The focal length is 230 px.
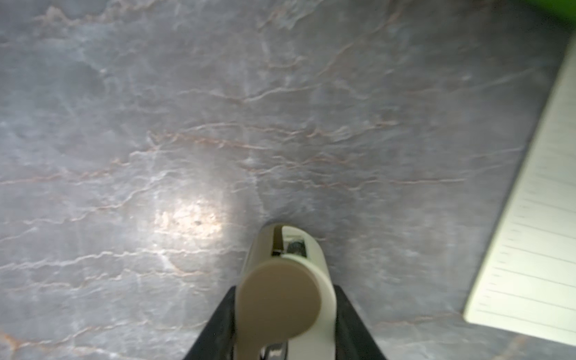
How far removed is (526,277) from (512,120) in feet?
0.218

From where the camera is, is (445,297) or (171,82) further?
(445,297)

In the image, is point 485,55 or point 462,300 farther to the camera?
point 462,300

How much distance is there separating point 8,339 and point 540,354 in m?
0.250

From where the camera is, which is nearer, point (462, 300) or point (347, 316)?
point (347, 316)

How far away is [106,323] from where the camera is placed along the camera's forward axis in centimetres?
10.7

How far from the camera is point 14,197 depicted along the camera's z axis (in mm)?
93

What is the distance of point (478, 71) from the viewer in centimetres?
8.9

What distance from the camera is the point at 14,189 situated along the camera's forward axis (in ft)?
0.304

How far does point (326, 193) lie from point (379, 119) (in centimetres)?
3.4

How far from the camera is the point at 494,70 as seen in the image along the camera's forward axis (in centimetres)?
8.9

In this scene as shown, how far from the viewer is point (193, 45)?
0.083 m

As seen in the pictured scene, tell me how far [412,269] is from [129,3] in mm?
150

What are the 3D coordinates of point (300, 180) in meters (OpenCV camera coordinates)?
(0.005, 0.000, 0.096)

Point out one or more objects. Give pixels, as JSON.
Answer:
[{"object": "cream stapler", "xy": [281, 282]}]

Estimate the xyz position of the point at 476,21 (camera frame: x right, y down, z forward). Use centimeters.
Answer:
(6.9, -5.4, 8.5)

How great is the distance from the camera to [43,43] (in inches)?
3.21

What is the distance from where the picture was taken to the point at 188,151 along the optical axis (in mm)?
92
